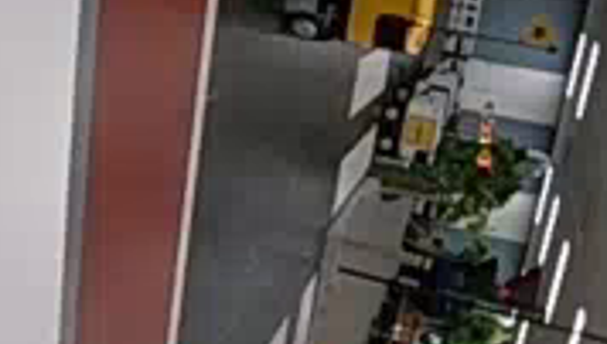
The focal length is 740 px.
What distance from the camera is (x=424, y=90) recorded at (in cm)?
955.9

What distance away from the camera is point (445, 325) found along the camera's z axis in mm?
13622

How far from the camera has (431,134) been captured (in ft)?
29.42

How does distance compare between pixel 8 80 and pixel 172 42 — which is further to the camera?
pixel 172 42

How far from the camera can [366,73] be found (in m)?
7.16

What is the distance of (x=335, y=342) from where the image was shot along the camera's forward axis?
27.923 ft

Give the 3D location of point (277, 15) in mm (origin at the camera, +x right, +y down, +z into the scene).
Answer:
(-148, -862, 4027)

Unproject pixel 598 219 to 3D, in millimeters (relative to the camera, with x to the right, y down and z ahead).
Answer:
(3529, 565, 9309)

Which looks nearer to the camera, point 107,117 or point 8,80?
point 8,80

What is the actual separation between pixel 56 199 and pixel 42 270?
56 millimetres

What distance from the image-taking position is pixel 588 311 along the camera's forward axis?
867.0 cm

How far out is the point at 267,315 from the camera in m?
5.25

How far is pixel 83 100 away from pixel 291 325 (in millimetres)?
4211

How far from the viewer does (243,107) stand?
149.61 inches

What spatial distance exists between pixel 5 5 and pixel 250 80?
11.235 ft

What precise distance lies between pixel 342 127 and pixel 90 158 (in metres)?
4.44

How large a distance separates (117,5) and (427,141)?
699.3cm

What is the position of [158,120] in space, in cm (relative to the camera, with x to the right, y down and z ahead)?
(-56.0, -19.8, 279.6)

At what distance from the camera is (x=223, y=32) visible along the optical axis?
327.8 centimetres

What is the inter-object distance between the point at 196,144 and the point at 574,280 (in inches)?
310.28

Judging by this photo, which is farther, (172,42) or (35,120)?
(172,42)
